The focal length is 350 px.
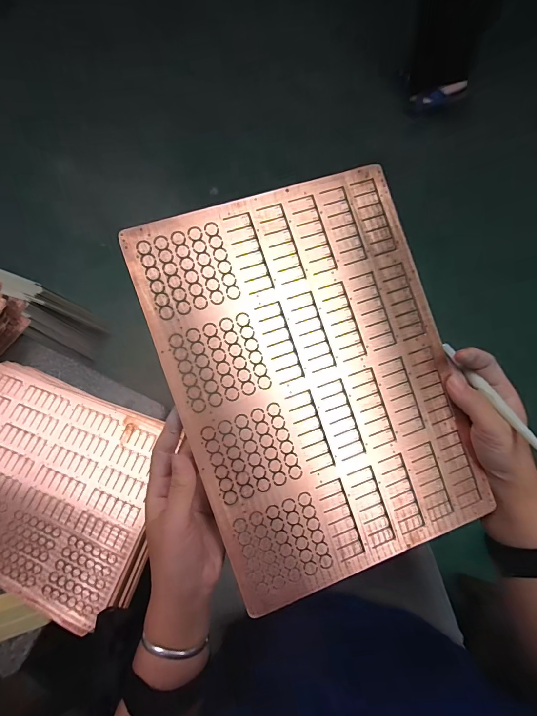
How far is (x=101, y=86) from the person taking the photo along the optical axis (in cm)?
163.7

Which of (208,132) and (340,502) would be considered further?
(208,132)

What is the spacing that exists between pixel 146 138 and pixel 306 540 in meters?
2.045

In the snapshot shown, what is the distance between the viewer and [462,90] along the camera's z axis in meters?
1.469

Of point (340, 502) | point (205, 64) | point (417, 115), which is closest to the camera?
point (340, 502)

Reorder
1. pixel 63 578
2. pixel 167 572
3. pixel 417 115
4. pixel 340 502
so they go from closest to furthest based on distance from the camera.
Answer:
pixel 167 572, pixel 340 502, pixel 63 578, pixel 417 115

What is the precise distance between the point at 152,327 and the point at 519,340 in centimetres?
149.4

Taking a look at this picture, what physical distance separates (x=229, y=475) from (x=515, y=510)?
0.255 meters

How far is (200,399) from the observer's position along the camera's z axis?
0.280 metres

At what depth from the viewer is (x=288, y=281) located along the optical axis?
0.310 metres

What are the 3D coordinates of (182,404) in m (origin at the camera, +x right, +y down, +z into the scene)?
(-0.072, 0.040, 0.277)

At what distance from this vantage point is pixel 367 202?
0.335m

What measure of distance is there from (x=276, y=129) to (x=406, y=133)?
23.12 inches

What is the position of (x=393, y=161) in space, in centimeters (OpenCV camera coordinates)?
(55.8, -88.0, 173.5)

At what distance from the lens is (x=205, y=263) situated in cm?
29.6

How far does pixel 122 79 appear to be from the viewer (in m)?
1.697

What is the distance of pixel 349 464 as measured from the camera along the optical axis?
0.990 ft

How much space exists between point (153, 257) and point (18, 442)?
0.349 m

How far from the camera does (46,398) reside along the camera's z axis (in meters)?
0.463

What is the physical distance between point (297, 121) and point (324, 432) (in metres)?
1.883

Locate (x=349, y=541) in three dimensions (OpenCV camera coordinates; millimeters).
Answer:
(69, 159, 293)

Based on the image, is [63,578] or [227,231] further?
[63,578]

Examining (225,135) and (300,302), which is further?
(225,135)
